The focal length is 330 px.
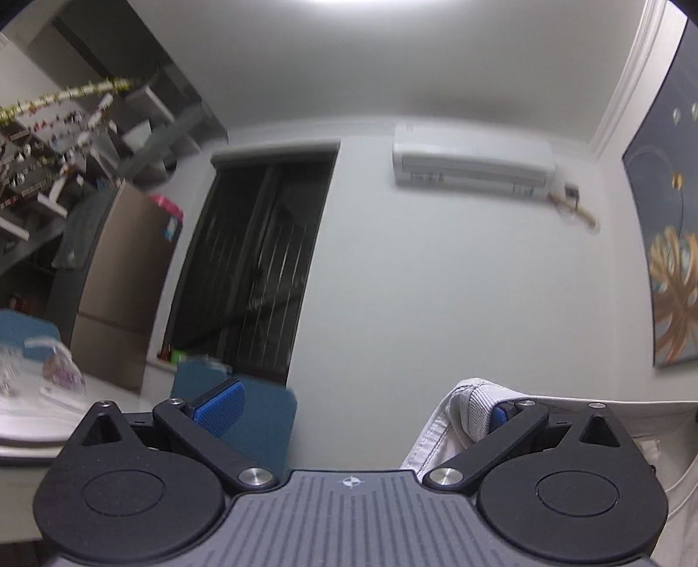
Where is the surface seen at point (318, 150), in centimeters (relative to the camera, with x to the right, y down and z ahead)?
(-22.4, -94.5, 184.4)

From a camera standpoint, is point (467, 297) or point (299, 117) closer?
point (467, 297)

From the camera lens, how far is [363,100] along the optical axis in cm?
163.7

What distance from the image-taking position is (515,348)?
127.1 centimetres

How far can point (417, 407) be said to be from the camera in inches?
51.19

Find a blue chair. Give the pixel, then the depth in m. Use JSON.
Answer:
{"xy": [262, 419], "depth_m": 1.257}

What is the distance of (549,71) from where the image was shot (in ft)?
3.527

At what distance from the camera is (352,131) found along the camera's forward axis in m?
1.808

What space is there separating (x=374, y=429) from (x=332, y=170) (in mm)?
1462

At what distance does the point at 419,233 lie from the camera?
1541mm

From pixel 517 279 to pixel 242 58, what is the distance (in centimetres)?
186.4

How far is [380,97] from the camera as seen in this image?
5.215 feet

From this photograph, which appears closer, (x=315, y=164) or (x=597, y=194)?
(x=597, y=194)

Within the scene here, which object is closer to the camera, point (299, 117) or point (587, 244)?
point (587, 244)

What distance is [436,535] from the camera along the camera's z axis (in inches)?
1.74

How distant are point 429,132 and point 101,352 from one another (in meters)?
2.103

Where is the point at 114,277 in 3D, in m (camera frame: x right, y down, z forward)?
(-1.342, -0.149, 1.449)

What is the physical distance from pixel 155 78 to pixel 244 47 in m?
0.826
